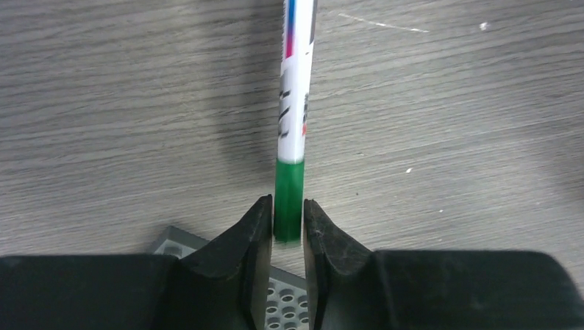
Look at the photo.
The spot at [139, 68] and the spot at [257, 192]: which is further from the camera?

spot at [257, 192]

The spot at [187, 243] and the spot at [330, 105]: which is further from the camera?

spot at [187, 243]

The spot at [479, 158] and the spot at [474, 101]: which is further from the camera?

spot at [479, 158]

Compute the depth of the spot at [149, 146] in camera coordinates. (in inches)

5.3

Between the spot at [139, 68] and the spot at [257, 192], how far is it, in inches?

3.0

what's the real distance the spot at [479, 158] to the spot at [330, 105]
(in inches)

3.6

